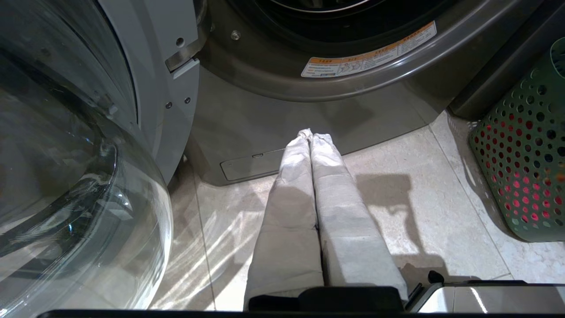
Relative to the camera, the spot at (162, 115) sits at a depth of 27.9 centimetres.
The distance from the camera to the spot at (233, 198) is 73.5 centimetres.
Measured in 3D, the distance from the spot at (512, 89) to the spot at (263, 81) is 58.1 centimetres.
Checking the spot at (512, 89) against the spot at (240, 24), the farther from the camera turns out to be the spot at (512, 89).
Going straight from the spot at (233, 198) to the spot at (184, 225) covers 13.6 centimetres.
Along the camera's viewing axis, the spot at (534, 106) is 57.9 centimetres out.
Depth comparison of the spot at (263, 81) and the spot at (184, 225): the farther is the spot at (184, 225).
